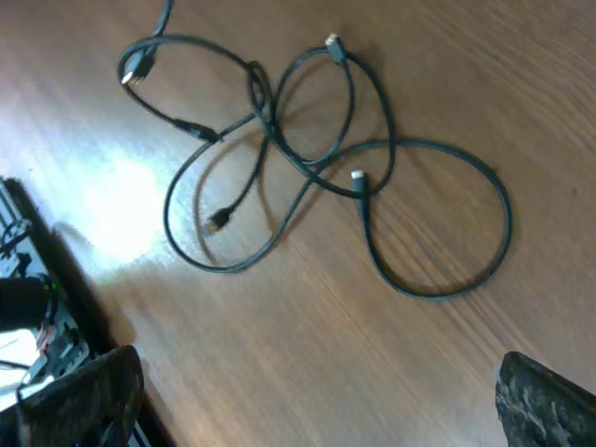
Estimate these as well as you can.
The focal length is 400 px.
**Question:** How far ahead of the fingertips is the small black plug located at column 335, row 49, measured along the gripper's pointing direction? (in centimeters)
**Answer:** 33.4 centimeters

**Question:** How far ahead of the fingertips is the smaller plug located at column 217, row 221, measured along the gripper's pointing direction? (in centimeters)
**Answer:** 32.3 centimeters

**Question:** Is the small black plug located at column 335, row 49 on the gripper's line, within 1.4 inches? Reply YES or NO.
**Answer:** NO

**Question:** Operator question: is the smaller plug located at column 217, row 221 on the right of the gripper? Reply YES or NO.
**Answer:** NO

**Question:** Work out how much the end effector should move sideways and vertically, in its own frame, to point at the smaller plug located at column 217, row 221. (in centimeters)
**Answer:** 11.5 centimeters to the left and 10.8 centimeters down

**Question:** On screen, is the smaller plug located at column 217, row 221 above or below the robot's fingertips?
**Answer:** above

